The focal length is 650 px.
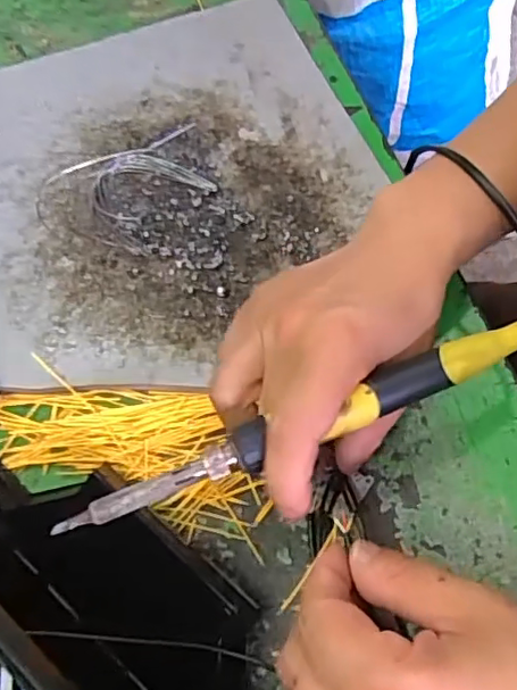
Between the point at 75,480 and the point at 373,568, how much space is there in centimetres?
15.2

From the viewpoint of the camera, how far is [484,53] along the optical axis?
0.758 m

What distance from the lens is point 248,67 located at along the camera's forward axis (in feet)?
1.361

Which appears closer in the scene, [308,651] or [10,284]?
[308,651]

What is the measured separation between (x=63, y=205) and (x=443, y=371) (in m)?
0.238

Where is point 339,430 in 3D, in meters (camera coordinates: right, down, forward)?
(0.033, 0.034, 0.256)

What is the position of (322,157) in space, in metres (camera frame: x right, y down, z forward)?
(0.039, -0.110, 0.376)

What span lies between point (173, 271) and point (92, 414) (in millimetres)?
83

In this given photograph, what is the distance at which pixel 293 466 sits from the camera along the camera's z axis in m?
0.239

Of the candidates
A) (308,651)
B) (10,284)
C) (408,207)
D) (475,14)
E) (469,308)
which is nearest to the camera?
(308,651)

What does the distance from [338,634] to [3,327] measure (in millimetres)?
234

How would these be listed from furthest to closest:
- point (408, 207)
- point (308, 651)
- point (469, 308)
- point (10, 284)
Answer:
point (10, 284) > point (469, 308) > point (408, 207) > point (308, 651)

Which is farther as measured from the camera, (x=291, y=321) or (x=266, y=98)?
(x=266, y=98)

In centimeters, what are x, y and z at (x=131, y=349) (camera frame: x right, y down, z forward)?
(-6.0, 0.2, 33.8)

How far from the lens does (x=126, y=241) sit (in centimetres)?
36.6

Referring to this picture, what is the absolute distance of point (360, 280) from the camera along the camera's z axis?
0.273 metres

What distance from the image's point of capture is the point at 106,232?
0.371m

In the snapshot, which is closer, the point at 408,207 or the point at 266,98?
the point at 408,207

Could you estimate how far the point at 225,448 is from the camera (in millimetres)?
256

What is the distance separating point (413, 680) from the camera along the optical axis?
0.609 feet

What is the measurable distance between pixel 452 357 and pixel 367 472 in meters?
0.076

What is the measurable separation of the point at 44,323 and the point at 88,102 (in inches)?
5.93

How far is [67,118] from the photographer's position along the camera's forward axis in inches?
16.20
